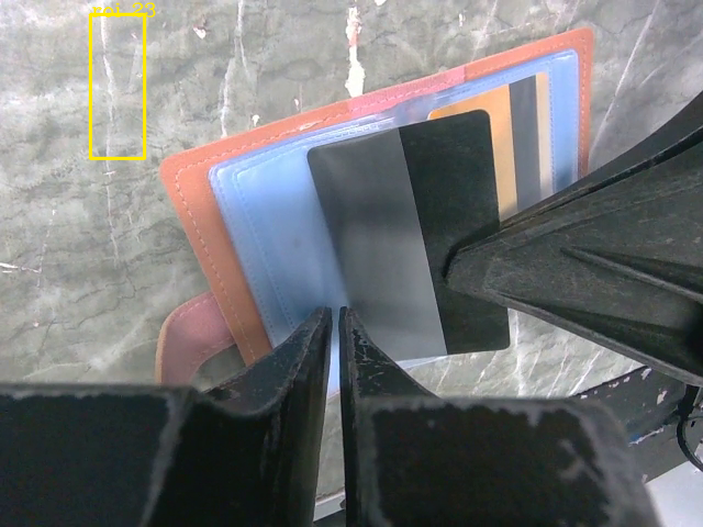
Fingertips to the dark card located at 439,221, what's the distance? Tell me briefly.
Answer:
It measures 4.4 centimeters.
